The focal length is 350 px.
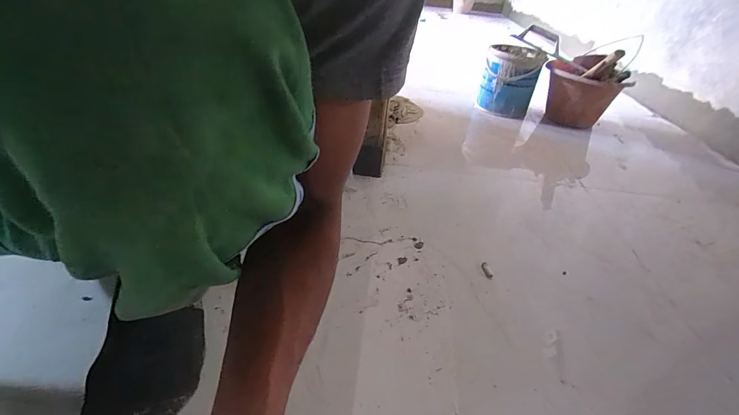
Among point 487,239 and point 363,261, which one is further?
point 487,239

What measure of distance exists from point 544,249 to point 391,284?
0.743 m

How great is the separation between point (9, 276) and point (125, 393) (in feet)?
1.296

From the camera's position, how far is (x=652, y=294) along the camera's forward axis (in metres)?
0.645

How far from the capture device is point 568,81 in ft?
3.475

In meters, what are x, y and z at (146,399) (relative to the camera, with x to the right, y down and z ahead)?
(-0.221, 0.190, 0.351)

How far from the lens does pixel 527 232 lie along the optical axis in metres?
1.202

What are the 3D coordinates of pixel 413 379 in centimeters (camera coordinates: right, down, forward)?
(5.2, 20.7, 42.6)

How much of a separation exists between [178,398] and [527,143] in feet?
4.018

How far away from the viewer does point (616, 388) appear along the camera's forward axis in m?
0.917

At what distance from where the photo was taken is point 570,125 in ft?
3.811

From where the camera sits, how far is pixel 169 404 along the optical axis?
36.0cm

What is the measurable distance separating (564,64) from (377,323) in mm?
1021

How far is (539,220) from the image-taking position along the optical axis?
3.794 ft

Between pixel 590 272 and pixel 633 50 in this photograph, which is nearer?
pixel 590 272

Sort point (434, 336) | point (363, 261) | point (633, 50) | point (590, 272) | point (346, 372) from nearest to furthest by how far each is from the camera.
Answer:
point (346, 372)
point (434, 336)
point (363, 261)
point (590, 272)
point (633, 50)

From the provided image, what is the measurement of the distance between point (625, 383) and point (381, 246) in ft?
2.505

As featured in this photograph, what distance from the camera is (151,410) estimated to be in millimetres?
349

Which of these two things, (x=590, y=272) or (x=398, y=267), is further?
(x=590, y=272)

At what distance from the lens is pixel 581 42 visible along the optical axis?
1849 millimetres

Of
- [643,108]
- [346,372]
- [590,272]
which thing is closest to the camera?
[346,372]

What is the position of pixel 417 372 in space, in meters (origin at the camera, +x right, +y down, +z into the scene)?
(0.058, 0.201, 0.432)

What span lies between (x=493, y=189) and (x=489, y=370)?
1046mm
